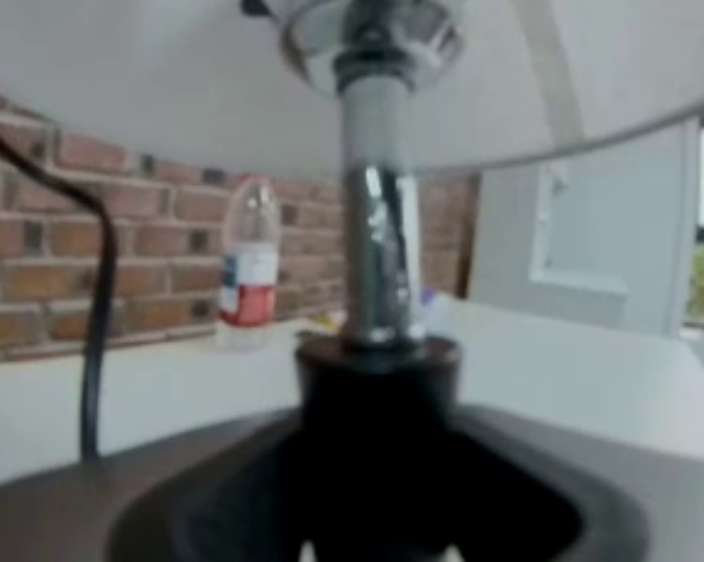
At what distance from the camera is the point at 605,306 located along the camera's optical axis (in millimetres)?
1154

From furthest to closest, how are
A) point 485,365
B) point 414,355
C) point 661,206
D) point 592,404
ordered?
point 661,206 > point 485,365 > point 592,404 > point 414,355

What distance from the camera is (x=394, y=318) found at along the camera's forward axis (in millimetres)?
84

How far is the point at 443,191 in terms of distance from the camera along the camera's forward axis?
128.8cm

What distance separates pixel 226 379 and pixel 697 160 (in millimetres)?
2761

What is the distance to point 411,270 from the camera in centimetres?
8.6

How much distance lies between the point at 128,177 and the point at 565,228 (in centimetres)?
235.4

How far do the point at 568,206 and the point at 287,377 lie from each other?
2.298m

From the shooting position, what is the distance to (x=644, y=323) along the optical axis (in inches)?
76.86

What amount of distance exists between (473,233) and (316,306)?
99.6cm

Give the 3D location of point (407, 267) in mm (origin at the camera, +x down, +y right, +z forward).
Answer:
(-3, 13, 85)

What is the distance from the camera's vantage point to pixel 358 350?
83mm

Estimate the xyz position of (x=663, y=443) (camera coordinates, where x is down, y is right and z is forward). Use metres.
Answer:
(0.169, 0.295, 0.283)

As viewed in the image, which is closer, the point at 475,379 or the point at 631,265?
the point at 475,379

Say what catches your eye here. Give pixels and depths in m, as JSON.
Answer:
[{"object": "narrow stem", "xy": [375, 248], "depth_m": 0.084}]

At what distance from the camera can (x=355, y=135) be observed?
8.3 centimetres

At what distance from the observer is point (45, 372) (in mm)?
301

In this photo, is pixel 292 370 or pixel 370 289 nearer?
pixel 370 289
